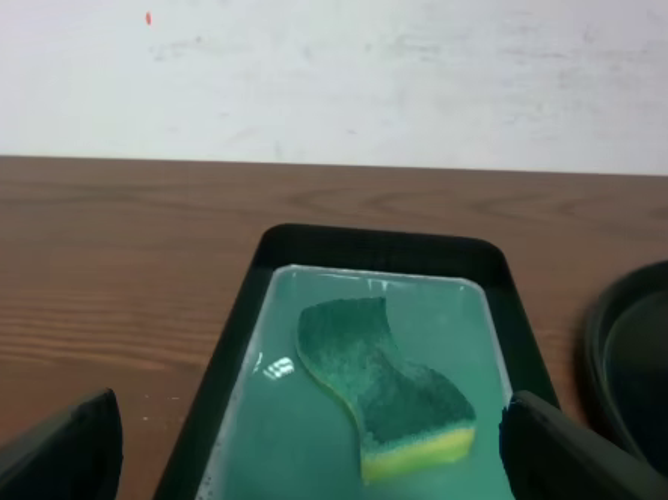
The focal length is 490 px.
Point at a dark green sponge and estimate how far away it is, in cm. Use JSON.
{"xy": [410, 410], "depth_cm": 25.5}
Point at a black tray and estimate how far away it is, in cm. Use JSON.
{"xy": [297, 244], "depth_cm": 40.6}
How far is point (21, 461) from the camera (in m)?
0.065
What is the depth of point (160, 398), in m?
0.300
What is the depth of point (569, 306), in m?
0.386
